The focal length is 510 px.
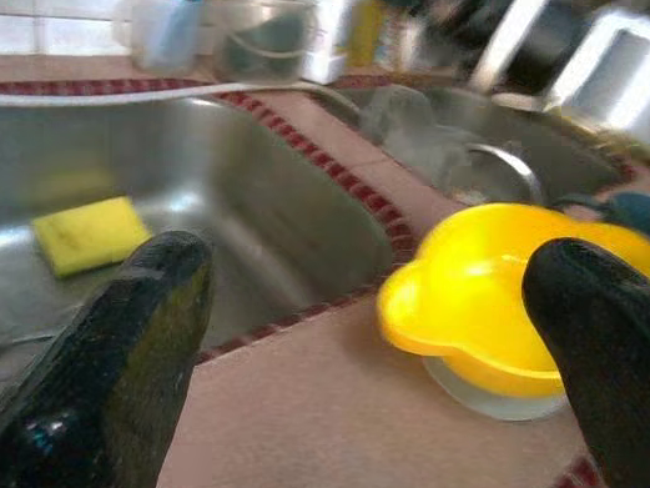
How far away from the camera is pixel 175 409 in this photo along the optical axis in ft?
0.271

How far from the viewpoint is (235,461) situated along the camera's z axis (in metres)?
0.219

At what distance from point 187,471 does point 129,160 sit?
38.8 cm

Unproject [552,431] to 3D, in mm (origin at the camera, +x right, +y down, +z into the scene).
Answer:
(125, 103, 276)

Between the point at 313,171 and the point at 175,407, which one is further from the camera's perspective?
the point at 313,171

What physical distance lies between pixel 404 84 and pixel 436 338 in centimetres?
58.5

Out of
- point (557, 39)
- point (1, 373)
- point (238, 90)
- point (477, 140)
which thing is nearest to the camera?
point (557, 39)

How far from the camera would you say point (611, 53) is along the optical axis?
21.9cm

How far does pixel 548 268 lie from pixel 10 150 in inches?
18.95

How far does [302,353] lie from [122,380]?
0.217 metres

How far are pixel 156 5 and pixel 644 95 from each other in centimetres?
43.8

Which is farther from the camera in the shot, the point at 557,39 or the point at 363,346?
the point at 363,346

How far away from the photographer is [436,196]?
464 millimetres

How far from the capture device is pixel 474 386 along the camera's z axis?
0.864 feet

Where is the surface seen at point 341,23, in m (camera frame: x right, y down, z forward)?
(0.019, -0.264, 0.586)

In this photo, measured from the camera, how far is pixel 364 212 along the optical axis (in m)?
0.436

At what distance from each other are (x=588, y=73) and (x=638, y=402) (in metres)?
0.204

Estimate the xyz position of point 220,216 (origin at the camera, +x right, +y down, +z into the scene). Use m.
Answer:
(-0.121, -0.032, 0.579)

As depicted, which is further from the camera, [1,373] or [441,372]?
[1,373]

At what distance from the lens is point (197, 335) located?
9.3 cm

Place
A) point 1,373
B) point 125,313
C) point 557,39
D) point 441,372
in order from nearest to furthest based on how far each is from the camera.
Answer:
point 125,313 → point 557,39 → point 441,372 → point 1,373

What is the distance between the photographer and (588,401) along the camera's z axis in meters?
0.081

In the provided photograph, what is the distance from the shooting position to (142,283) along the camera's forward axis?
0.077m
